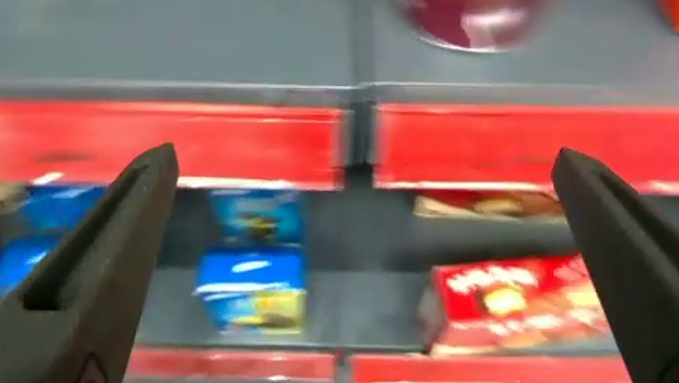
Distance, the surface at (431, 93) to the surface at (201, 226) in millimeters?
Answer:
~413 millimetres
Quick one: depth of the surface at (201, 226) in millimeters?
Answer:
~572 millimetres
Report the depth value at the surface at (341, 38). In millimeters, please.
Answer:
~234 millimetres
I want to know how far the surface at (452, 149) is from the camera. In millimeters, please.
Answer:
~227 millimetres
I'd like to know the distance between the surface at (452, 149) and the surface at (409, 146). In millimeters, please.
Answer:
~20 millimetres
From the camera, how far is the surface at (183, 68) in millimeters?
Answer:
~224 millimetres
